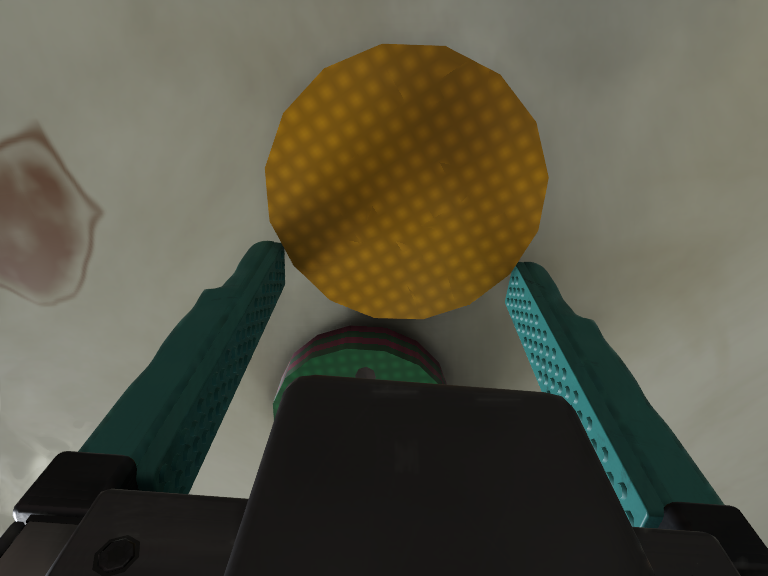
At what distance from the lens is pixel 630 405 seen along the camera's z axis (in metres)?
0.10

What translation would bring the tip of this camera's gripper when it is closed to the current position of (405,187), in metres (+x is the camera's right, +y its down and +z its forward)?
(0.002, -0.026, -0.020)

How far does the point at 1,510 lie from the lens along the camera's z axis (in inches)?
11.99

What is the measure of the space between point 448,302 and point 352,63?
0.08 metres

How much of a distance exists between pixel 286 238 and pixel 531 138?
84mm

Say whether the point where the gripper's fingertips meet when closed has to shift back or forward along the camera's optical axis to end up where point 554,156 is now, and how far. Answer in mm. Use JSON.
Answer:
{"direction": "forward", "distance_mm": 24}

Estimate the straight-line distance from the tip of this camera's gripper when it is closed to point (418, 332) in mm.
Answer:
72

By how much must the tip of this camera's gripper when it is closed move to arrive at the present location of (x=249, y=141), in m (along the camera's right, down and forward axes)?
(-0.060, -0.055, 0.024)

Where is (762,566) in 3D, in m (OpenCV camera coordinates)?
(0.055, 0.040, 0.068)

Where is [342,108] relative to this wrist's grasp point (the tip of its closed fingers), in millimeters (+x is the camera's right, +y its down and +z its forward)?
(-17, -47, -30)

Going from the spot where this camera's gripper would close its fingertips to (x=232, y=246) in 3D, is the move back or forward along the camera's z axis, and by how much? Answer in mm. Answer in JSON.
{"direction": "forward", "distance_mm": 46}

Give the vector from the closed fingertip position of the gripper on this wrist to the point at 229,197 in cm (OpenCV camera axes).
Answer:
(-7.2, -3.4, 3.5)

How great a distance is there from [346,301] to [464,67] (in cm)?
8.4

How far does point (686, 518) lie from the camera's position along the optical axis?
2.91 inches

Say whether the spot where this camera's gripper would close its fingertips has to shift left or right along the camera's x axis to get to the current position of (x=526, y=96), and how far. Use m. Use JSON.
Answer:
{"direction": "right", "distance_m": 0.050}

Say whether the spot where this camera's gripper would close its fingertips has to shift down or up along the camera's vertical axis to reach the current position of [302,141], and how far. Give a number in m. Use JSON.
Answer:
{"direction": "up", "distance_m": 0.039}

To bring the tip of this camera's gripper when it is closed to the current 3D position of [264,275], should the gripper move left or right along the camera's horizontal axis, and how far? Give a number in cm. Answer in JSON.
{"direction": "left", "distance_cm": 4.0}

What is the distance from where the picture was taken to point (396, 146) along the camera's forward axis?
14.3 cm

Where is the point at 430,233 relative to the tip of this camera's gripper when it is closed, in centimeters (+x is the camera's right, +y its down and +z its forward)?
(1.1, -1.3, -1.3)

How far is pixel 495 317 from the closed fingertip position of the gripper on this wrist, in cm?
8.0
